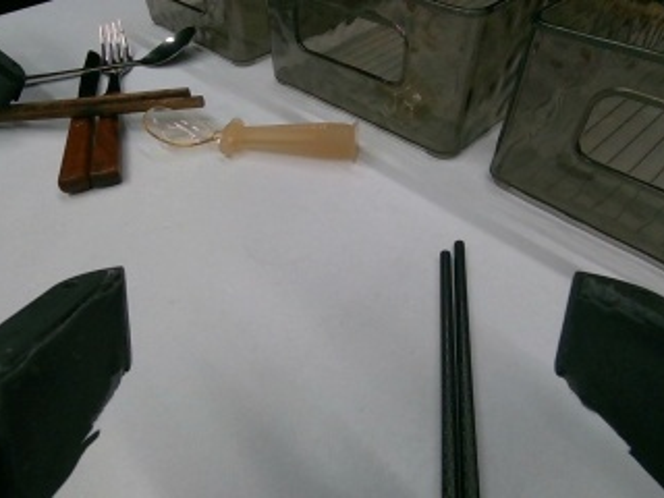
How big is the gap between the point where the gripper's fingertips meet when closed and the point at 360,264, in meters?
0.087

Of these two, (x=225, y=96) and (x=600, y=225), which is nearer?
(x=600, y=225)

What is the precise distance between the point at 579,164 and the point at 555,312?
64 mm

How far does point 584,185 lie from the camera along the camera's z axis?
0.199 metres

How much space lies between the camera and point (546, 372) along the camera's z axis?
0.162 meters

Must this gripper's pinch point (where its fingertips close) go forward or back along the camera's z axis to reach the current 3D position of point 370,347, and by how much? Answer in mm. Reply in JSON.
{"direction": "forward", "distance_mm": 58}

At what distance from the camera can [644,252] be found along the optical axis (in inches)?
7.76

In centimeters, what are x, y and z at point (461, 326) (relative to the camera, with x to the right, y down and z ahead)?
(4.8, 2.9, 17.3)

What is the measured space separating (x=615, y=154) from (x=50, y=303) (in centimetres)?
26.4

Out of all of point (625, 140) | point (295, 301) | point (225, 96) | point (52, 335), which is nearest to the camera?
point (52, 335)

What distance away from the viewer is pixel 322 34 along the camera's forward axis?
270mm

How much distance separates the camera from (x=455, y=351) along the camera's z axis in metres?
0.167

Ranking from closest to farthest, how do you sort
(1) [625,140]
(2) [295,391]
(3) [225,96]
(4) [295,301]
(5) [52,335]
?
(5) [52,335]
(2) [295,391]
(4) [295,301]
(1) [625,140]
(3) [225,96]

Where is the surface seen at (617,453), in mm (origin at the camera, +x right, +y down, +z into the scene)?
(86, 62, 143)

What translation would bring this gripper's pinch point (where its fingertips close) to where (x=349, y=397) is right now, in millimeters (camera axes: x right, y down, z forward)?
(6, 45, 44)

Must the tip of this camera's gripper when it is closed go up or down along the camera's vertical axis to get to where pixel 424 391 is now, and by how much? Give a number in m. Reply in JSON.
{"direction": "down", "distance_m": 0.042}

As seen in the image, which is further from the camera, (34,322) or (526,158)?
(526,158)

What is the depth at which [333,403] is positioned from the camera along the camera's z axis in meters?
0.155

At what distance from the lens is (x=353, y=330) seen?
175 millimetres

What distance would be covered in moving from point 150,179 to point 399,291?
0.500ft

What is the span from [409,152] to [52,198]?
7.87 inches

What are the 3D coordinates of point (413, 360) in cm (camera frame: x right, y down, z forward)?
(2.9, 4.0, 16.6)

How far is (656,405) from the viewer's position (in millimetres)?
71

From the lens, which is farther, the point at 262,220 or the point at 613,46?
the point at 262,220

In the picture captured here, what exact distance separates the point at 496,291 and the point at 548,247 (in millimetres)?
36

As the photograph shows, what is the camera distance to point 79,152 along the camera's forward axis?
25.0 cm

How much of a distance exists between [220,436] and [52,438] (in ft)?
0.313
